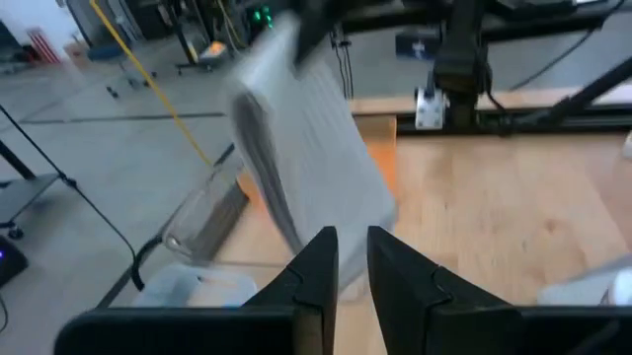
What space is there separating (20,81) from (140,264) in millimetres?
5893

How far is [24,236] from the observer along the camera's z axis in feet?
6.909

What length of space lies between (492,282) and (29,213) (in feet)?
9.944

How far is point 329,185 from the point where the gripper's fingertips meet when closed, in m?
0.125

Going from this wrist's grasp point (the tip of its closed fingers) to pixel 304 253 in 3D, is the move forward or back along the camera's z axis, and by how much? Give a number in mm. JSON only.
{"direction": "back", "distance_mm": 27}

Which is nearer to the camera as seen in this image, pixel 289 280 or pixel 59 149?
pixel 289 280

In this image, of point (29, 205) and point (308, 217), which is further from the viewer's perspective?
point (29, 205)

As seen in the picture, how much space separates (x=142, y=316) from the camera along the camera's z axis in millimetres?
35

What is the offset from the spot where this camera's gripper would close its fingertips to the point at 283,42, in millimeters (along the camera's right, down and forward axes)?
(-32, -106, 89)

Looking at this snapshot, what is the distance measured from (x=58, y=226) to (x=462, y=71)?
2.591 meters

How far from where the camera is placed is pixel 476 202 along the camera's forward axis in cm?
47.2

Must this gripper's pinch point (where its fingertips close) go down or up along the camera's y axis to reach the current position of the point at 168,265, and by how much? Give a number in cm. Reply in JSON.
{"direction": "down", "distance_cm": 8.2}

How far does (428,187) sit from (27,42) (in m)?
6.686

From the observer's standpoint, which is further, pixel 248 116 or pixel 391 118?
pixel 391 118

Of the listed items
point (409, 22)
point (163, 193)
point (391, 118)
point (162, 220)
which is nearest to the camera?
point (391, 118)

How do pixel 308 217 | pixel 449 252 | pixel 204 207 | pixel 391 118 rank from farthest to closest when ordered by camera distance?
pixel 391 118 > pixel 204 207 > pixel 449 252 > pixel 308 217

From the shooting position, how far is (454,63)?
1.715 feet

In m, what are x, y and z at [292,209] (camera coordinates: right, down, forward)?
(-0.017, 0.018, 0.205)

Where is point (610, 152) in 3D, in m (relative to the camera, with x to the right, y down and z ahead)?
(0.457, -0.045, 0.495)

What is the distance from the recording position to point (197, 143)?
264.9 cm

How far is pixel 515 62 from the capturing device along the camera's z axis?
9.106ft

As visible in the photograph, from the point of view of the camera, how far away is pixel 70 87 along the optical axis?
4808mm

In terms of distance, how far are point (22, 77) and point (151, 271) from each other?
228.79 inches

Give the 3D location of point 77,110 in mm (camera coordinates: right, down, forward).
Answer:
(-3007, -879, 3942)

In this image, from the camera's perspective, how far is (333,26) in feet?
0.718

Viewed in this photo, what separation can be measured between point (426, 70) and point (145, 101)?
3.115m

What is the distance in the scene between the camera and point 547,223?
1.377ft
